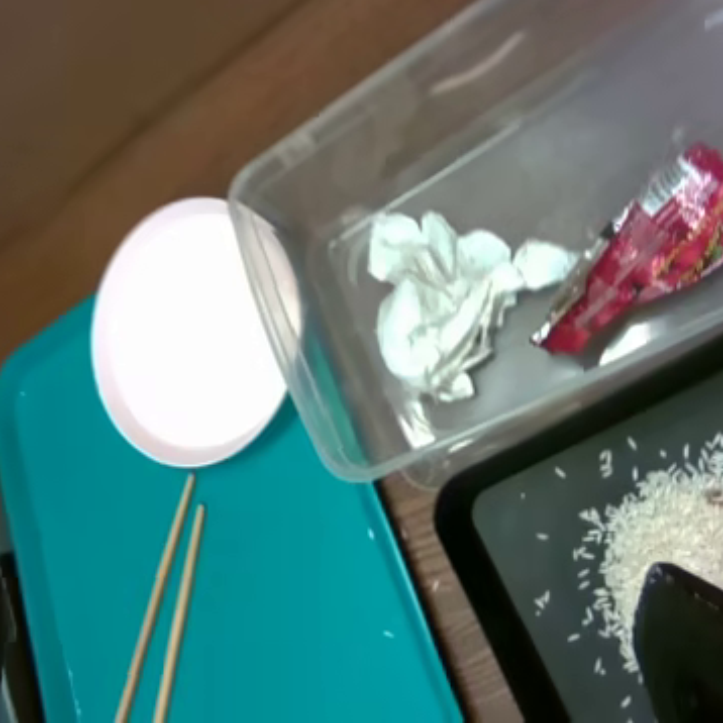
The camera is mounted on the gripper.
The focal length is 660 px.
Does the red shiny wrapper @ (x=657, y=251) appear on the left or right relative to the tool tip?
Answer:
right
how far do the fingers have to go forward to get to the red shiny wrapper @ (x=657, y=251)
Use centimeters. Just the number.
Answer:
25.7
